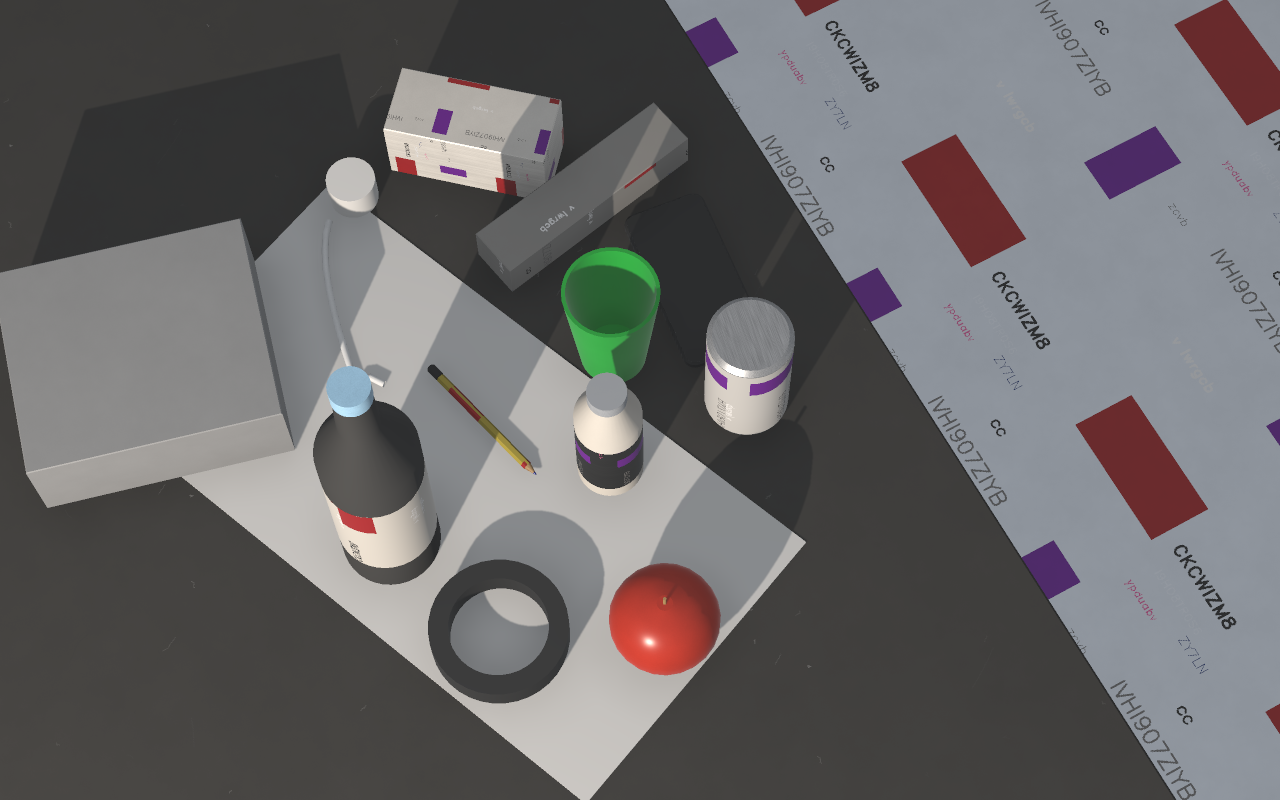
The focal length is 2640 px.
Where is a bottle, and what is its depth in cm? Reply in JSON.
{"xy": [375, 482], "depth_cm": 184.2}
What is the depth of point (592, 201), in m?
2.106
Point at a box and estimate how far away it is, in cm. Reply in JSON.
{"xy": [473, 133], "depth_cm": 209.4}
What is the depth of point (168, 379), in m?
2.010
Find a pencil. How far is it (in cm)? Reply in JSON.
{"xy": [480, 418], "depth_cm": 206.9}
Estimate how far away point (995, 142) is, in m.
2.995
